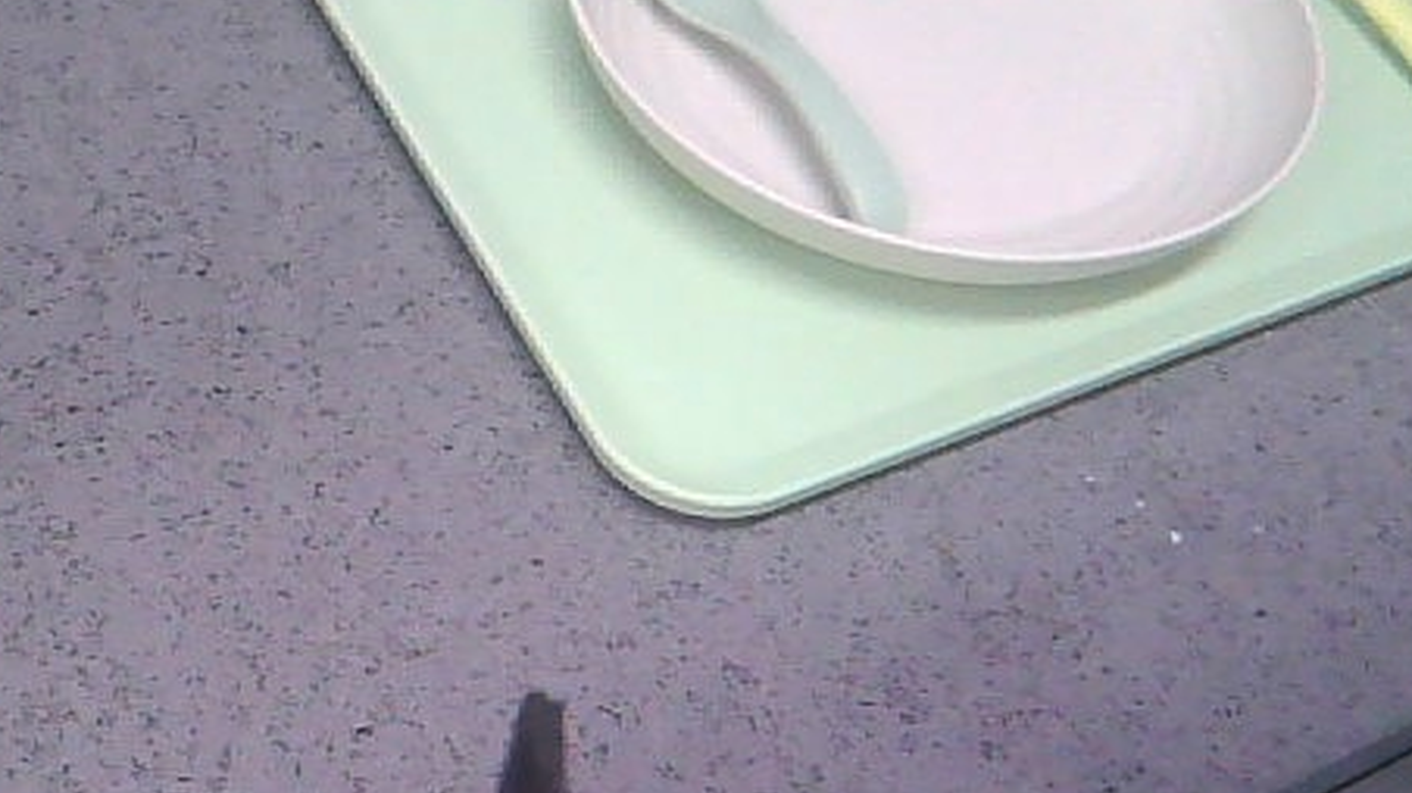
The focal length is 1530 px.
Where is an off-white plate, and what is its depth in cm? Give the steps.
Position in the image: (1082, 79)
Edges: (613, 95), (1319, 95)
Apparent span = 1319 - 613 = 706 px
Physical span ~ 20.4 cm
Depth = focal length * physical span / apparent span = 1530 * 20.4 / 706 = 44.2 cm
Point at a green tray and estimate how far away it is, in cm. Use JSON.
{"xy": [741, 373], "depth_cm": 40.4}
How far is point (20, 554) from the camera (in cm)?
36.0
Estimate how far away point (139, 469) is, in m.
0.375
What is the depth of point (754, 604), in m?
0.369
